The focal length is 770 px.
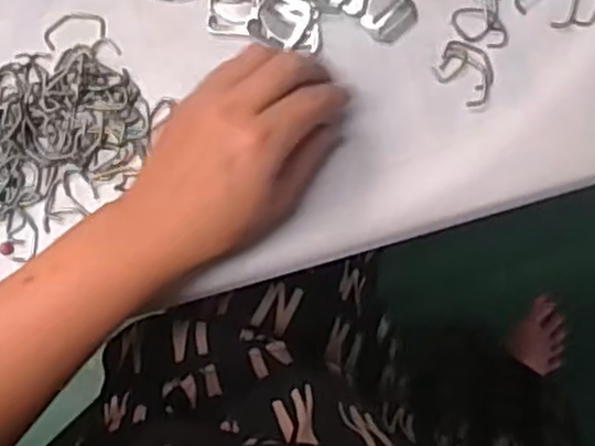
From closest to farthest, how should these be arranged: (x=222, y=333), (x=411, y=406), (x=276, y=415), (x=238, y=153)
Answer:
(x=238, y=153), (x=276, y=415), (x=222, y=333), (x=411, y=406)

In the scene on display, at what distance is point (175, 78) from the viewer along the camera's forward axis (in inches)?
17.66

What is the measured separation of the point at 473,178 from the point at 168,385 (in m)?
0.224

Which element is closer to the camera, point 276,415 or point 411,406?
point 276,415

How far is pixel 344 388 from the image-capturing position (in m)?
0.484

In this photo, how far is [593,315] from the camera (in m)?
1.219

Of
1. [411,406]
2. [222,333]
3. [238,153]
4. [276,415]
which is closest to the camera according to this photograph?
[238,153]

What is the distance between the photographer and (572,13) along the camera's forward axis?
0.446 m

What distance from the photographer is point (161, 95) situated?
0.449 metres

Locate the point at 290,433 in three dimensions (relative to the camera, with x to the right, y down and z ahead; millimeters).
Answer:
(-4, 115, 426)

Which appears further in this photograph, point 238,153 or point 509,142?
point 509,142

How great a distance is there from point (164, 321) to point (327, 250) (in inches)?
5.61

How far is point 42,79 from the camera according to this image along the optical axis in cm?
45.2

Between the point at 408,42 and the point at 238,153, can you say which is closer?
the point at 238,153

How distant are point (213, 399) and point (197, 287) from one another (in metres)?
0.067

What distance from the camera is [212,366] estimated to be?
1.564 feet

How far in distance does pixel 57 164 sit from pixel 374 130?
18.6 cm

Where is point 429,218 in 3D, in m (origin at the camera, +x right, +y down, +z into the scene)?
(0.076, -0.003, 0.452)

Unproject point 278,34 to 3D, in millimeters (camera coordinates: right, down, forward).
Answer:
(-11, -109, 444)

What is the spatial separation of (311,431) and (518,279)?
903 millimetres

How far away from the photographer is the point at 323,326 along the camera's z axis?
1.845 feet

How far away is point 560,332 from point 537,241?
5.91 inches

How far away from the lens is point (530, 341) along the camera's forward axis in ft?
4.156
